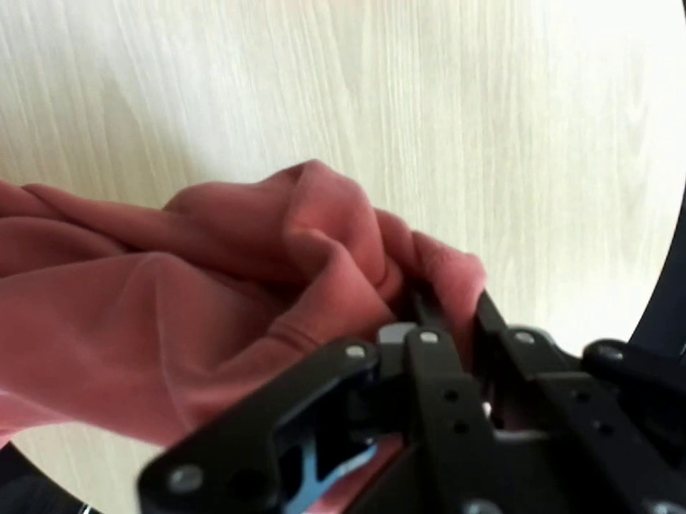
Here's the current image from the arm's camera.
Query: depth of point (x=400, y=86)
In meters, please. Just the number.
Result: 0.557
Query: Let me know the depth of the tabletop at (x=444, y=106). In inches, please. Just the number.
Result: 23.0
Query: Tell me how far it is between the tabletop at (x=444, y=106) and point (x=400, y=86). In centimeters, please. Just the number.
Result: 6.0
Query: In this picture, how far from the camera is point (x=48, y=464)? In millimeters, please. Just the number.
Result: 505
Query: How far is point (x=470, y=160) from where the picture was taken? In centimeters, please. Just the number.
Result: 61.7
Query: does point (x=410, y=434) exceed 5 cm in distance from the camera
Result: yes
